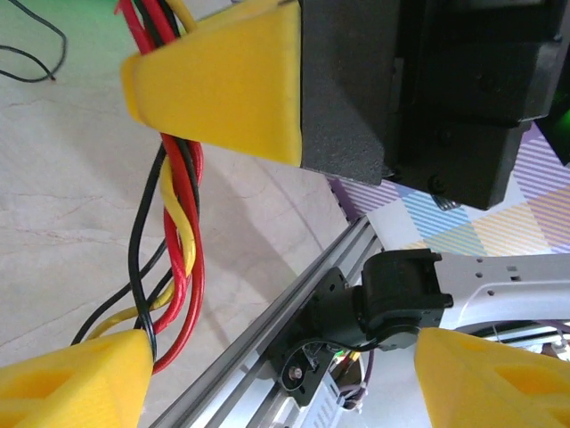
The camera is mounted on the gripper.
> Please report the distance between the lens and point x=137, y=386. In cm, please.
8.7 cm
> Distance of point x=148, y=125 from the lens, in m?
0.082 m
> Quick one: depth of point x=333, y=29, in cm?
7.6 cm
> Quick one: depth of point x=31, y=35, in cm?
27.8 cm
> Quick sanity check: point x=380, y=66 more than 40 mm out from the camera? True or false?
true
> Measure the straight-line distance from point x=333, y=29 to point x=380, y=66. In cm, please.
1.8 cm
